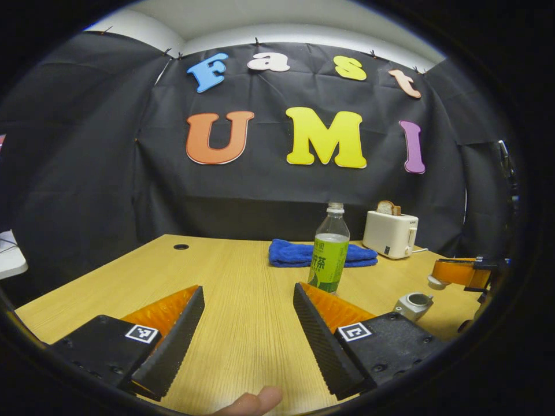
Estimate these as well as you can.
What's the z-distance of pixel (x=116, y=237) from the camera? In centimeters, please.
50.9

Compare the depth of pixel (x=341, y=278) and pixel (x=307, y=178). Which is farther?
pixel (x=307, y=178)

How much more distant from the viewpoint is the table @ (x=235, y=272) than pixel (x=259, y=338)? In centimeters, please.
20.8

